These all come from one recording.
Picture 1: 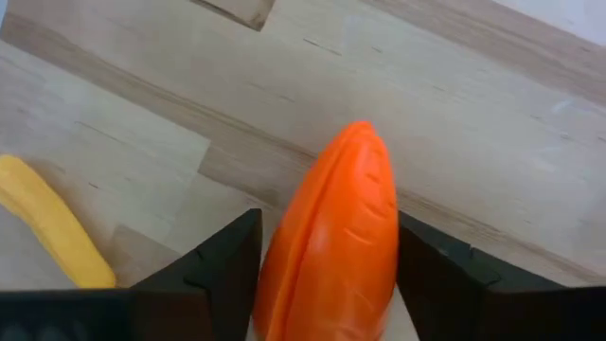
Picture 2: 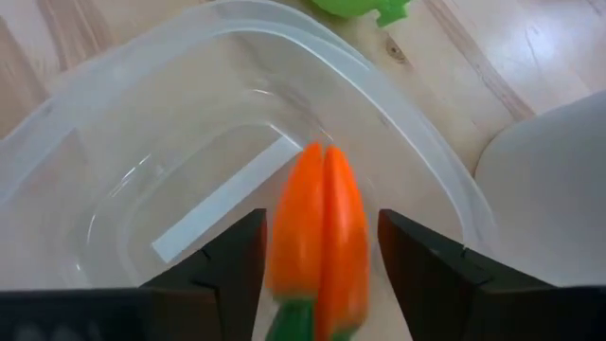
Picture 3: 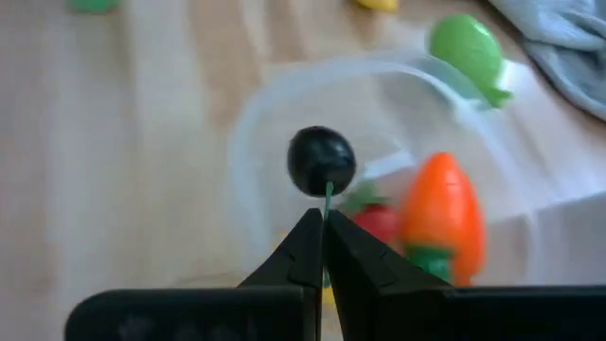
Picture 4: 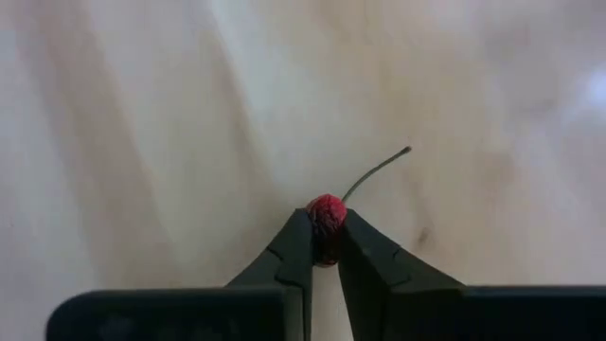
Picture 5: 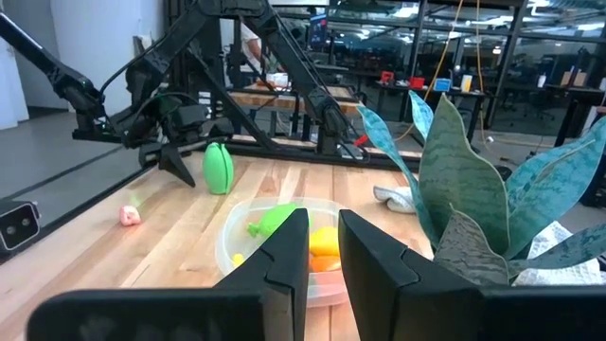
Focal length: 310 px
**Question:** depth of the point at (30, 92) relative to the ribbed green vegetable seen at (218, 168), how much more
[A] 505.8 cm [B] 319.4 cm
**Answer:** [B] 319.4 cm

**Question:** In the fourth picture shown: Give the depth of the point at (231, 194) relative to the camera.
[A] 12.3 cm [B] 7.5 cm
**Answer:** [A] 12.3 cm

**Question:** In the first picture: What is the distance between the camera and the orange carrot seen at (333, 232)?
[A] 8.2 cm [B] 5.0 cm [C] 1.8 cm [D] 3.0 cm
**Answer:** [A] 8.2 cm

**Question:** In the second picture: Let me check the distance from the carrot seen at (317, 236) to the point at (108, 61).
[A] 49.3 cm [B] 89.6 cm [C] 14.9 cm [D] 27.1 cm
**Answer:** [C] 14.9 cm

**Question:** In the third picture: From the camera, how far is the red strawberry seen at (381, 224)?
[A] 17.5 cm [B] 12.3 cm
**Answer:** [A] 17.5 cm

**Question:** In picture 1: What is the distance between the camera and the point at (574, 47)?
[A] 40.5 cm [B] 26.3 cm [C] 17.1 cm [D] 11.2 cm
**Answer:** [D] 11.2 cm

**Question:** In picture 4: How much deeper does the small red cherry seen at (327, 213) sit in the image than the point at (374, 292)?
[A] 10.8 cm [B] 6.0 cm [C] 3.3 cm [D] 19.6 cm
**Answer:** [C] 3.3 cm

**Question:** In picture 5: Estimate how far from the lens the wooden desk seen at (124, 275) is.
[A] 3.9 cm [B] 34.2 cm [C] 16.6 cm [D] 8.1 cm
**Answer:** [B] 34.2 cm

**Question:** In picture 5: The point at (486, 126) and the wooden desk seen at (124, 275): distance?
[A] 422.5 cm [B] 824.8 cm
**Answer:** [A] 422.5 cm

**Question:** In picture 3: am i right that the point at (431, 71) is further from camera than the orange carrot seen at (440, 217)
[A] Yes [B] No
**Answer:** [A] Yes

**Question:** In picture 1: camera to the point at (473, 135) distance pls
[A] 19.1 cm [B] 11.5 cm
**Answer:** [B] 11.5 cm

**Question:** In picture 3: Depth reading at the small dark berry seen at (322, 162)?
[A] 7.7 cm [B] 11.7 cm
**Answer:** [B] 11.7 cm

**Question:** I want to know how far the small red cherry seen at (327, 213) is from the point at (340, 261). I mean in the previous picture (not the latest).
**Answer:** 1.6 cm.

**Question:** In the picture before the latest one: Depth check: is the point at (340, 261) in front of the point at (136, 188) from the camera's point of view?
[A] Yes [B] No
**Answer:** [A] Yes

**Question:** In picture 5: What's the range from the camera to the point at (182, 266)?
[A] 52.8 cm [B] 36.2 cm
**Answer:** [B] 36.2 cm

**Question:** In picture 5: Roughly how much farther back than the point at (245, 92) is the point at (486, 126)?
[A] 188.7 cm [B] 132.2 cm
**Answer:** [A] 188.7 cm

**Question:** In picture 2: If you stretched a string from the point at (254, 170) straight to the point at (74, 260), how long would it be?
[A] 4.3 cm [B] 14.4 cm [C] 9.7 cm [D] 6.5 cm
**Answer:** [C] 9.7 cm

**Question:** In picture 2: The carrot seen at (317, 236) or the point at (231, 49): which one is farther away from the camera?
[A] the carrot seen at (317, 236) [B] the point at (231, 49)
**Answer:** [B] the point at (231, 49)

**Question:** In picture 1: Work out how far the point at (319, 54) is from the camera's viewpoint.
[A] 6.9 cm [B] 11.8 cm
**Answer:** [B] 11.8 cm

